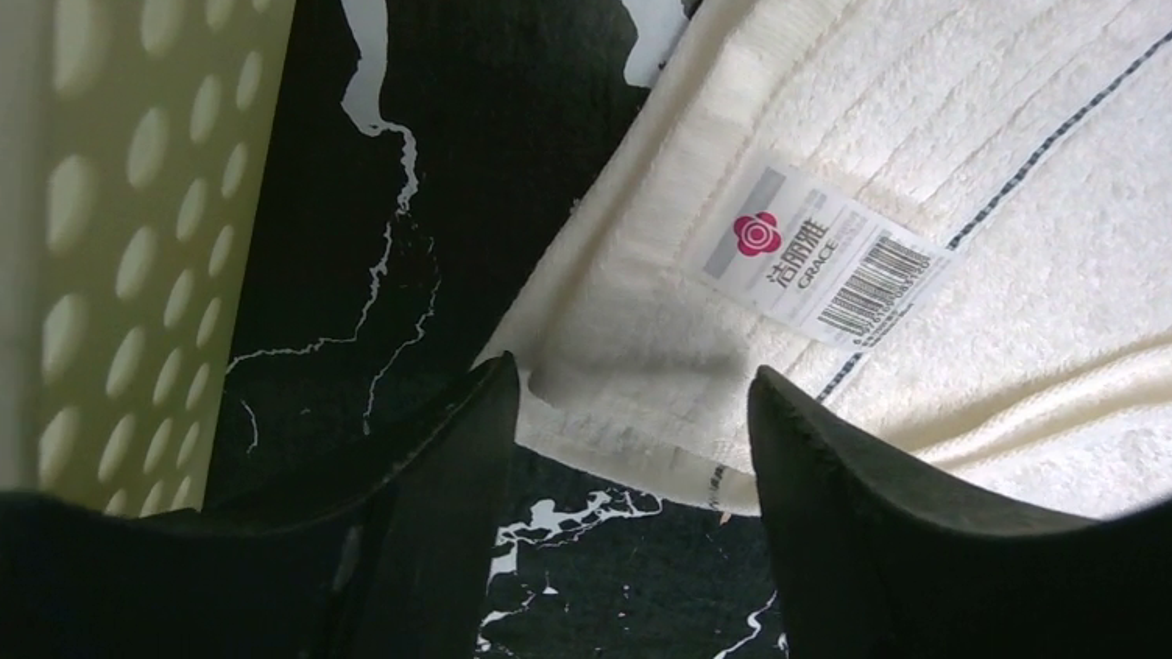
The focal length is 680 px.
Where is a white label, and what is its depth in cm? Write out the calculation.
Location: (808, 257)
Endpoints: (783, 322), (851, 199)
Span in pixels = √((851 − 783)² + (322 − 199)²) = 141 px
Real span ≈ 3.1 cm
Distance = focal length × real span / span in pixels = 680 × 3.1 / 141 = 15.0 cm
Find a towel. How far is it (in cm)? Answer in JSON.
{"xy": [1020, 83], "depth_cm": 13.1}
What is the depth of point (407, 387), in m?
0.156
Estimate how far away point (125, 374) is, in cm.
9.2
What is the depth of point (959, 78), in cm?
13.0
